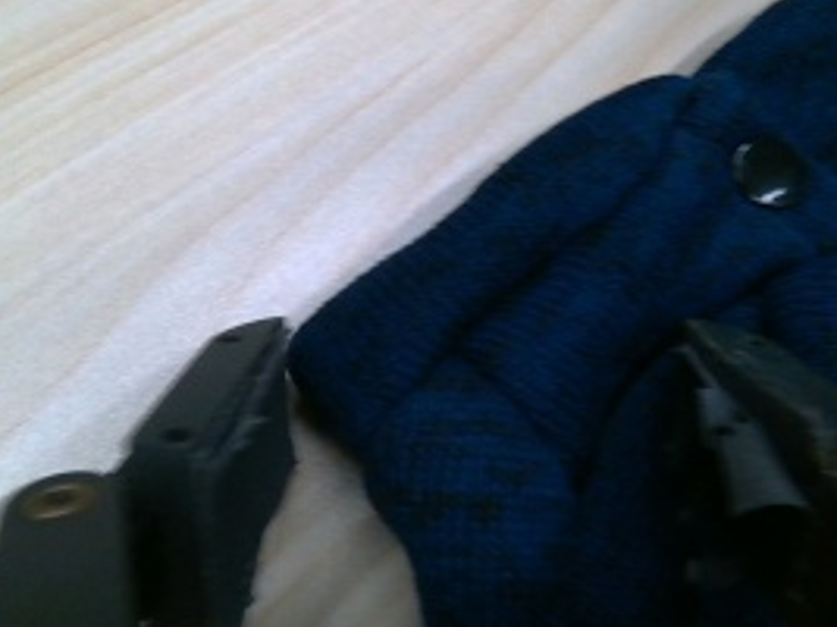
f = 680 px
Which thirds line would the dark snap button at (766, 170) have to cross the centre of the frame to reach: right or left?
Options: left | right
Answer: left
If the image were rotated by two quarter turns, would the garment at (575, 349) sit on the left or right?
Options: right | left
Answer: left
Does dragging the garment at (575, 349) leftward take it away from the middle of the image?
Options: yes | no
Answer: no
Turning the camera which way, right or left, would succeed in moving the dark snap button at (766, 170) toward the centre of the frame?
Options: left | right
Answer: right
